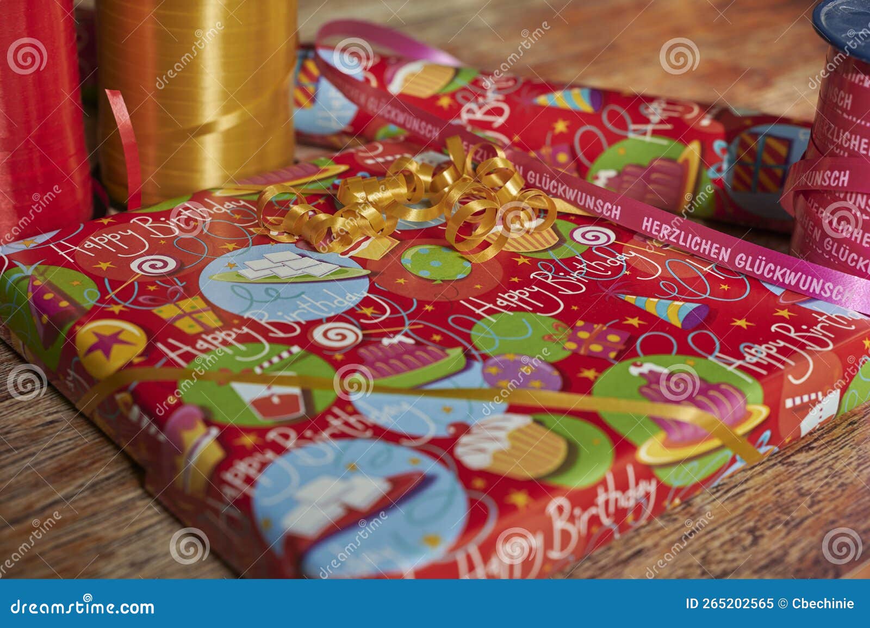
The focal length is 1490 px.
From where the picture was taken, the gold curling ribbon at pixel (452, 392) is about 48 centimeters away.
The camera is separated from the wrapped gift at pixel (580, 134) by 65 centimeters.
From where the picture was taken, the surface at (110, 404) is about 48 centimeters away.
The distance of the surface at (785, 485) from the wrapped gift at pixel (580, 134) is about 22 centimeters.
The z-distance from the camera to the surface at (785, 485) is 49 centimeters.
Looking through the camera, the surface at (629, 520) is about 46 centimeters away.
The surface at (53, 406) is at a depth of 50 centimeters.
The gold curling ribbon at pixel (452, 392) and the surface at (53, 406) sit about 14 centimeters from each other.
